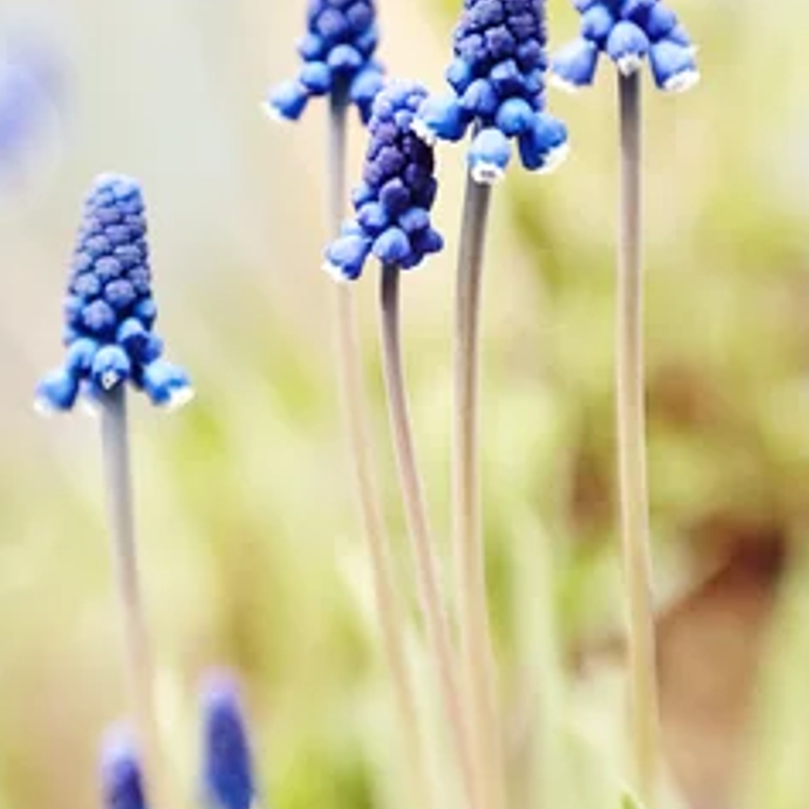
[INFO] depth of the slender stalk at (636, 455): 0.349 m.
[INFO] the clustered flower bead at (500, 56) depth from viewpoint: 0.303 m.
[INFO] the spot at (114, 233) depth value: 0.318 m.
[INFO] distance from the slender stalk at (636, 455) to the clustered flower bead at (500, 56): 0.063 m.
[INFO] depth of the spot at (476, 66): 0.304 m.
[INFO] nearer to lens (the spot at (322, 803) / the spot at (523, 83)): The spot at (523, 83).
[INFO] the spot at (476, 66) to the spot at (322, 803) dist: 0.170 m.
